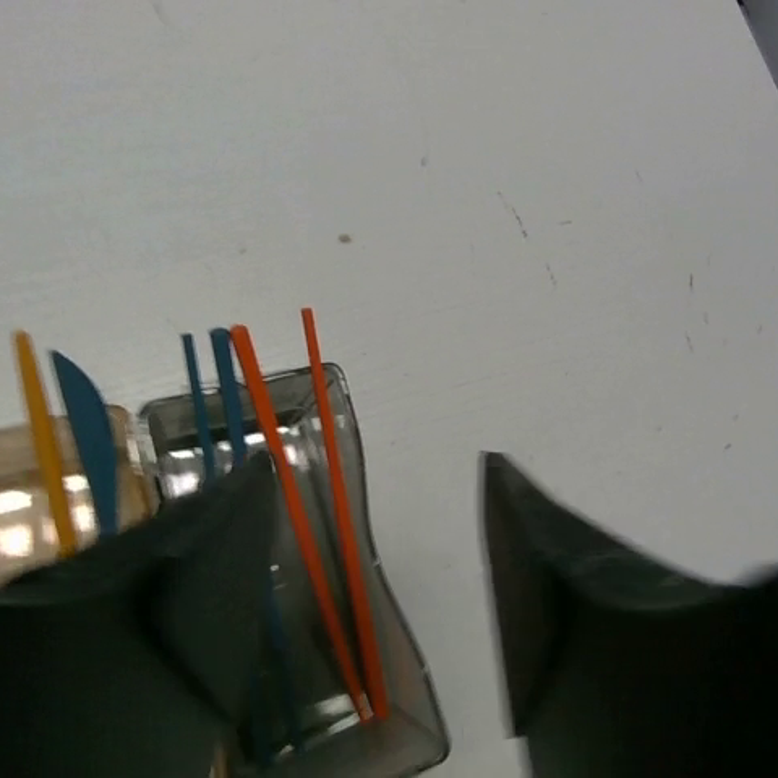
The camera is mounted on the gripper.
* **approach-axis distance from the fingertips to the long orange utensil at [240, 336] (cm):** 9
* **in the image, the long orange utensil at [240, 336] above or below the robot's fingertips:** above
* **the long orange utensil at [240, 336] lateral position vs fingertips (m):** left 0.06
